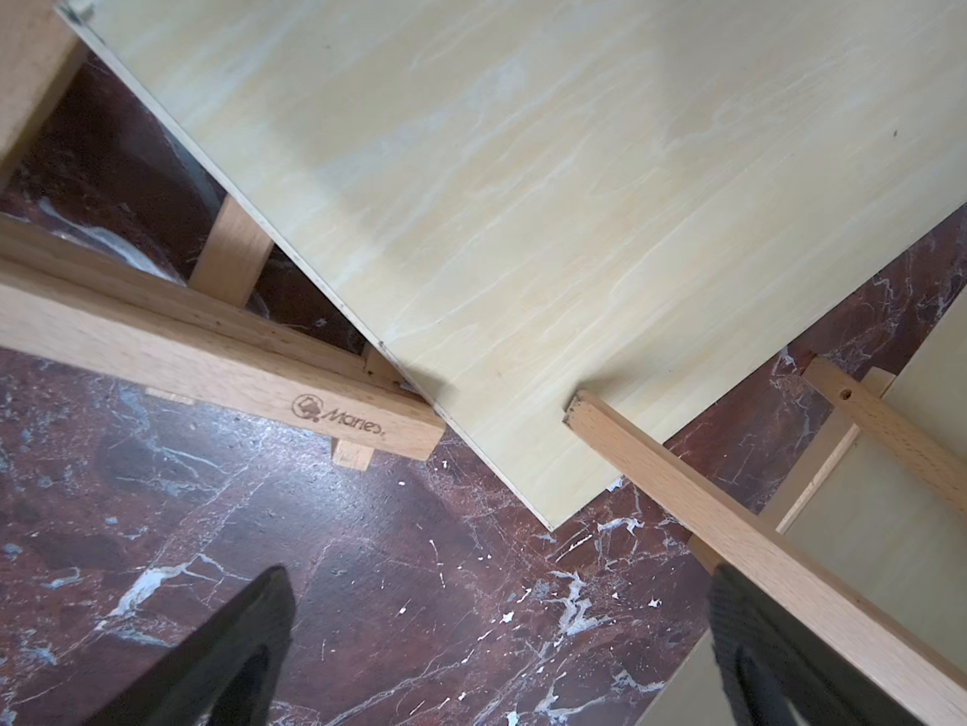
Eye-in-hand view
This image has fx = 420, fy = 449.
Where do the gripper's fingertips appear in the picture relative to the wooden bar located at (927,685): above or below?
Above

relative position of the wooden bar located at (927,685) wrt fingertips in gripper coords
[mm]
Right by 153 millimetres; down by 81 millimetres; forward by 21 millimetres

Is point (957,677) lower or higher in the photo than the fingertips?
Lower

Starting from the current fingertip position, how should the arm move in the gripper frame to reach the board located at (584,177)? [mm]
Right by 35 millimetres; up by 68 millimetres; forward by 121 millimetres

